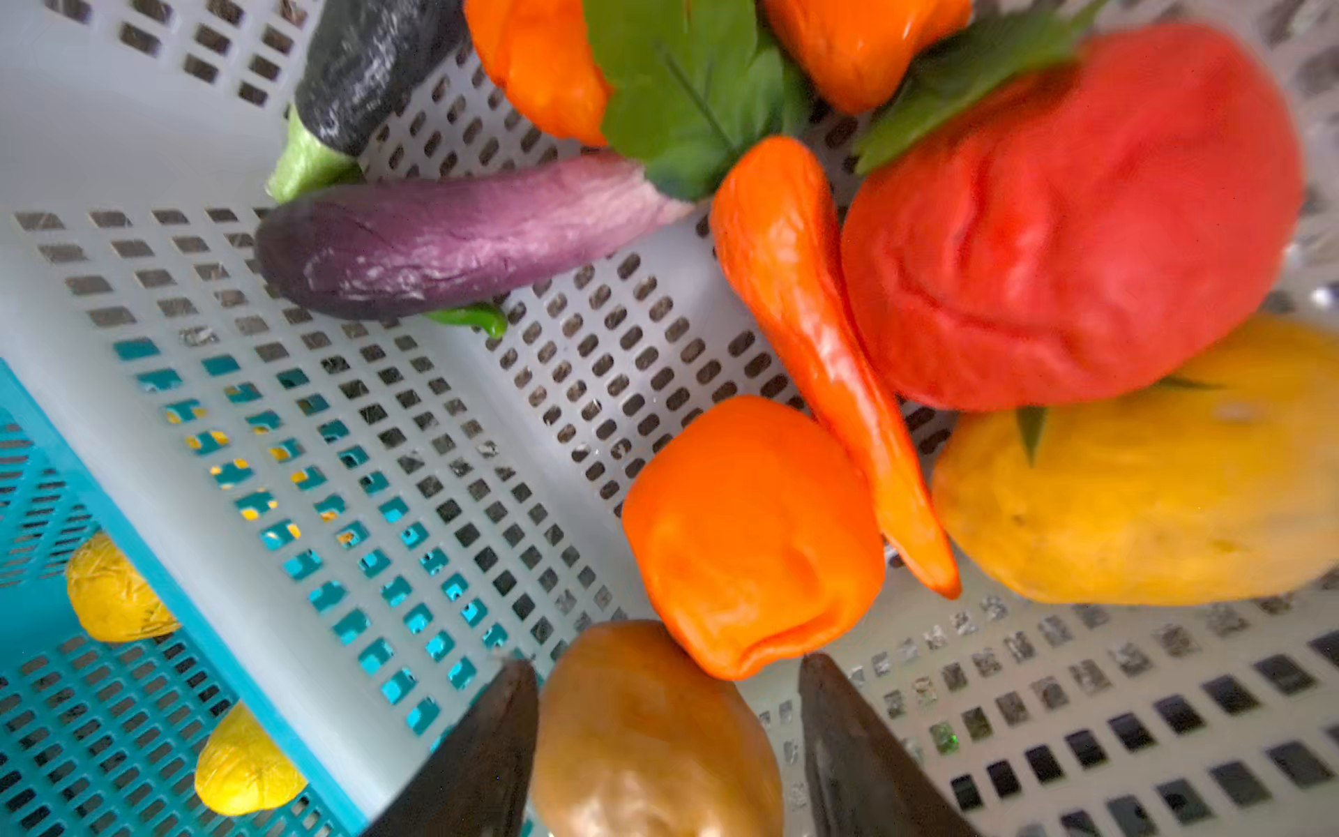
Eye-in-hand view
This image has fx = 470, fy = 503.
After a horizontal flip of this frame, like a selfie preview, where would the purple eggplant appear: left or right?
Right

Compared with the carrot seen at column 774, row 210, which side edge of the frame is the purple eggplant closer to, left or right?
Left

